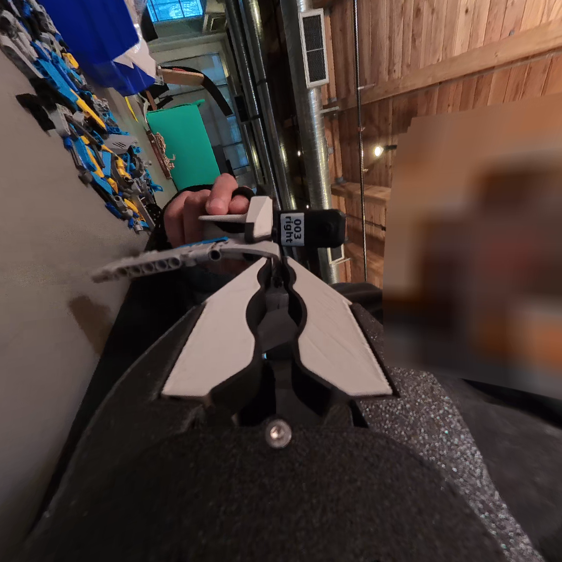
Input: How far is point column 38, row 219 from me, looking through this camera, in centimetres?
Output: 15 cm or so.
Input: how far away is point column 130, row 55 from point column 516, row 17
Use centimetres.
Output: It comes to 293 cm.
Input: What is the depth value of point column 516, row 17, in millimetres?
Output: About 1767 mm from the camera.
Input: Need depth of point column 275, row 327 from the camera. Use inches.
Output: 14 in, roughly.
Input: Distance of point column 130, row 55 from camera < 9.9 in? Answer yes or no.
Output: no
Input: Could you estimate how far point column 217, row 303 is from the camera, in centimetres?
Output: Roughly 10 cm.
